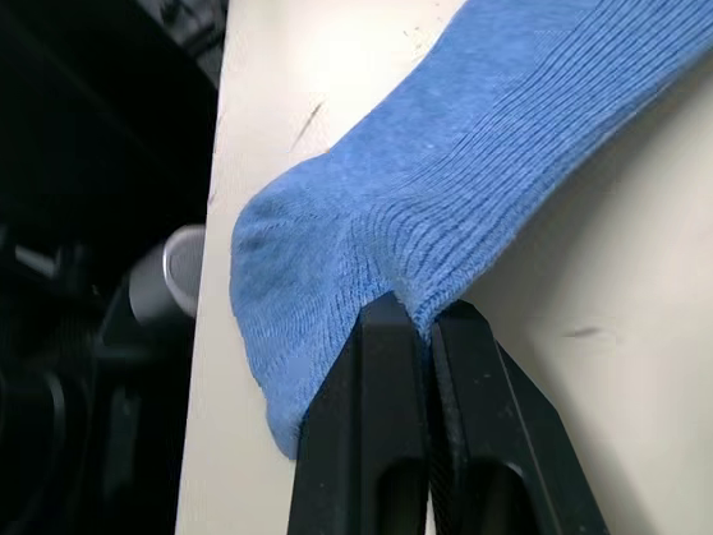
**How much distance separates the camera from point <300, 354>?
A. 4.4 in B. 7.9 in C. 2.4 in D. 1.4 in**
A

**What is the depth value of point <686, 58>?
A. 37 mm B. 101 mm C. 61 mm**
B

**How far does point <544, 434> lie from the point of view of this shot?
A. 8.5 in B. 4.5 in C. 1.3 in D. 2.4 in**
D

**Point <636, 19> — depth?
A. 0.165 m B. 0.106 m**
B

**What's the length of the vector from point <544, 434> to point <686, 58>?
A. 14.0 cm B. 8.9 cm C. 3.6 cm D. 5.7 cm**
B

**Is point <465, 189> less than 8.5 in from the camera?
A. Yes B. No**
A

